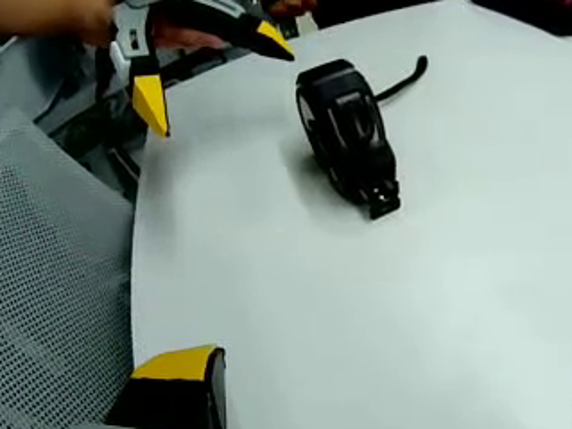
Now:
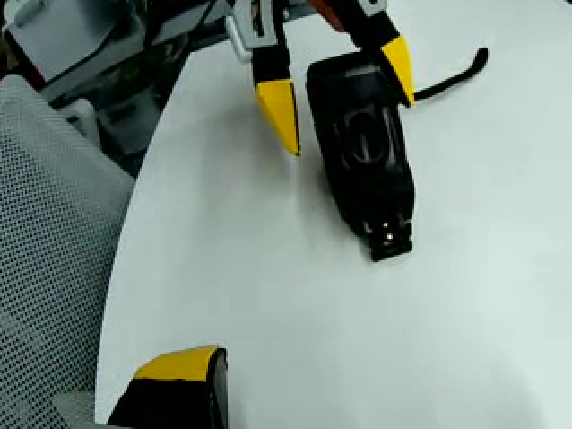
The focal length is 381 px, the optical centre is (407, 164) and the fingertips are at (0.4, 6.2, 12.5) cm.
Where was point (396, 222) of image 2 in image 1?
[385, 186]
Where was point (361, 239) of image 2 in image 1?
[358, 205]
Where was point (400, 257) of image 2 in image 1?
[393, 214]
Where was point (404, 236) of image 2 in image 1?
[393, 195]
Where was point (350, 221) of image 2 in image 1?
[347, 193]
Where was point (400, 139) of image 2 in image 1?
[380, 120]
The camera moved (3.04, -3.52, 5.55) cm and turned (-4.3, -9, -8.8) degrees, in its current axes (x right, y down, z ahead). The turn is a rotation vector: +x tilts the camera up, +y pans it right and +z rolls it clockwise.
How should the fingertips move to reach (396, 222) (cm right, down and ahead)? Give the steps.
In image 1: (385, 186)
Lens distortion: small
Corrected for the turn = (385, 186) rotated by (4.3, 9, 8.8) degrees = (444, 158)
Disparity in y = 158 - 222 = -64 px
Pixels from centre = 158 - 164 = -6 px
Depth = (focal length * move down - pixels from centre * move ahead) / disparity = (381 * (-3.52) - (-6) * 5.55) / (-64) = (-1341.12 - (-33.3)) / (-64) = -1307.82 / (-64) = 20.4 cm
Right of the camera = (x - centre x) * depth / focal length = (396 - 407) * 20.4 / 381 = -0.6 cm
Down from the camera = (y - centre y) * depth / focal length = (222 - 164) * 20.4 / 381 = 3.1 cm
From the fingertips = (right, down, depth) - fingertips = (-0.6, 3.1, 20.4) - (0.4, 6.2, 12.5) = (-1.0, -3.1, 7.9) cm
Would the fingertips close on that exact spot? no
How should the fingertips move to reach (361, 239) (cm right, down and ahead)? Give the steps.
In image 1: (358, 205)
Lens distortion: small
Corrected for the turn = (358, 205) rotated by (4.3, 9, 8.8) degrees = (415, 173)
Disparity in y = 173 - 239 = -66 px
Pixels from centre = 173 - 164 = 9 px
Depth = (focal length * move down - pixels from centre * move ahead) / disparity = (381 * (-3.52) - 9 * 5.55) / (-66) = (-1341.12 - 49.95) / (-66) = -1391.07 / (-66) = 21.1 cm
Right of the camera = (x - centre x) * depth / focal length = (361 - 407) * 21.1 / 381 = -2.5 cm
Down from the camera = (y - centre y) * depth / focal length = (239 - 164) * 21.1 / 381 = 4.2 cm
From the fingertips = (right, down, depth) - fingertips = (-2.5, 4.2, 21.1) - (0.4, 6.2, 12.5) = (-2.9, -2.0, 8.6) cm
Would the fingertips close on that exact spot? no
